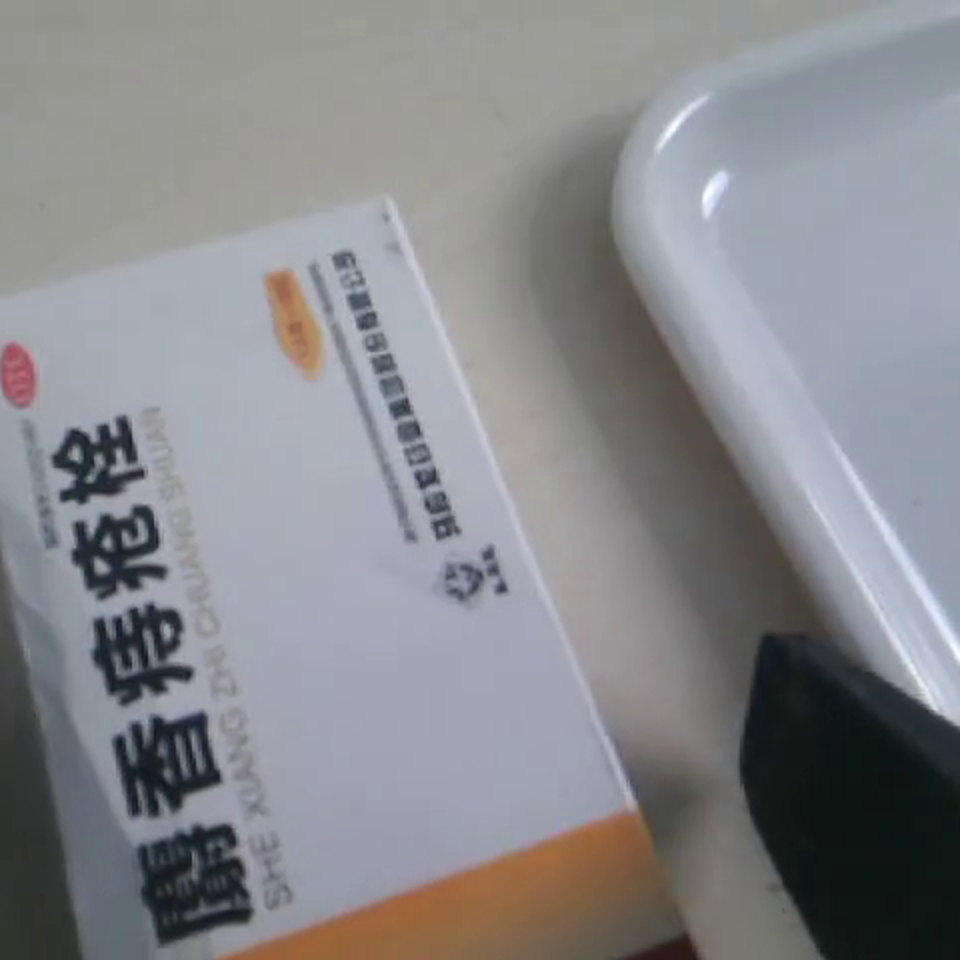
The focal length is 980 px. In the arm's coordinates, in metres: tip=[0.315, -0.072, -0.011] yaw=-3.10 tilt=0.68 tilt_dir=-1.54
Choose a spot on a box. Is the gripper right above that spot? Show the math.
Box: at (159, 421)
Spot straight below the gripper: (376, 698)
Error right in the image: about -0.023 m
Error up in the image: about 0.027 m
Image right, in the arm's axes = (cos(yaw), sin(yaw)) = (cos(-3.10), sin(-3.10)) = (-0.999, -0.042)
Image up, in the arm's axes = (-sin(yaw), cos(yaw)) = (0.042, -0.999)
Move = error right * image right + error up * image up = -0.023 * (-0.999, -0.042) + 0.027 * (0.042, -0.999) = (0.024, -0.026) m
New position = tip + move = (0.315, -0.072) + (0.024, -0.026) = (0.339, -0.098) m
Length of the move = sqrt(0.024^2 + (-0.026)^2) = 0.035 m
Lined up (within 0.02 m)? 0.035 >= 0.02, so no
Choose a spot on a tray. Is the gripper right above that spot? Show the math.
Tray: at (813, 185)
Spot straight below the gripper: (376, 698)
Error right in the image: about 0.073 m
Error up in the image: about 0.083 m
Image right, in the arm's axes = (cos(yaw), sin(yaw)) = (cos(-3.10), sin(-3.10)) = (-0.999, -0.042)
Image up, in the arm's axes = (-sin(yaw), cos(yaw)) = (0.042, -0.999)
Move = error right * image right + error up * image up = 0.073 * (-0.999, -0.042) + 0.083 * (0.042, -0.999) = (-0.069, -0.086) m
New position = tip + move = (0.315, -0.072) + (-0.069, -0.086) = (0.246, -0.158) m
Length of the move = sqrt((-0.069)^2 + (-0.086)^2) = 0.110 m
Lined up (within 0.02 m)? 0.110 >= 0.02, so no
